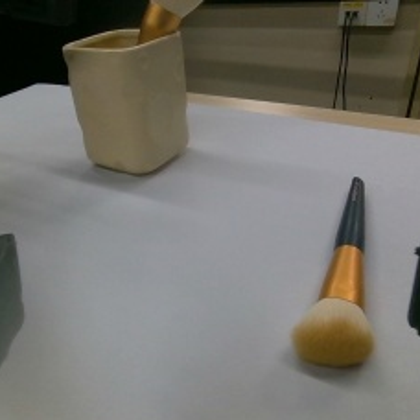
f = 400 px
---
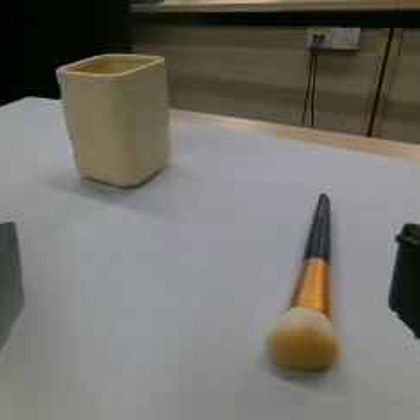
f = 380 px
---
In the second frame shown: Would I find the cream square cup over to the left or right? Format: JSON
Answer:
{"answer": "left"}
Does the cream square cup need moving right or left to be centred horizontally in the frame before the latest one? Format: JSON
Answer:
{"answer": "right"}
